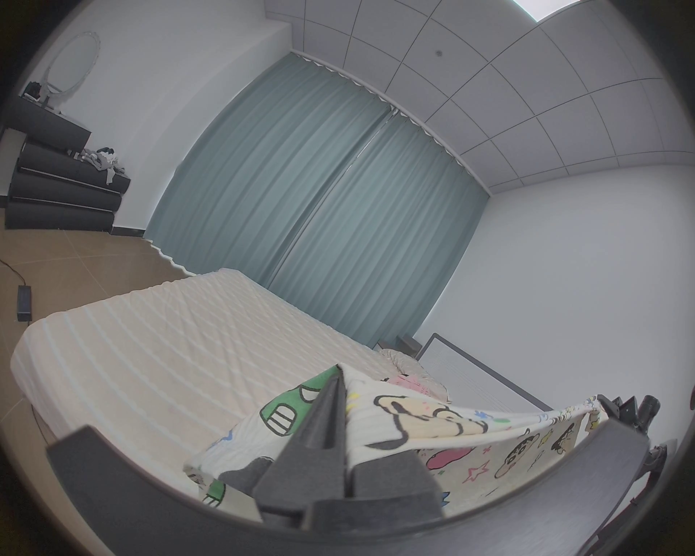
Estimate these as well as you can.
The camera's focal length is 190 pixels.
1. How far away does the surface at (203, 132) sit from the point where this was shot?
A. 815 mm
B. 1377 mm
B
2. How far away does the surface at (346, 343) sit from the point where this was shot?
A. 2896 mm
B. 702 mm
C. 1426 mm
C
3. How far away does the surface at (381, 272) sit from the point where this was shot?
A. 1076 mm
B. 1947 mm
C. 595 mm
B
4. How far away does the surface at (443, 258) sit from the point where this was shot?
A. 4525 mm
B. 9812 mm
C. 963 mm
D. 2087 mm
D
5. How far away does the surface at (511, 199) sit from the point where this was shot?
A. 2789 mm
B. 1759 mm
B
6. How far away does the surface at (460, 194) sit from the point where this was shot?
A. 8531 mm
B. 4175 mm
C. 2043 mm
C
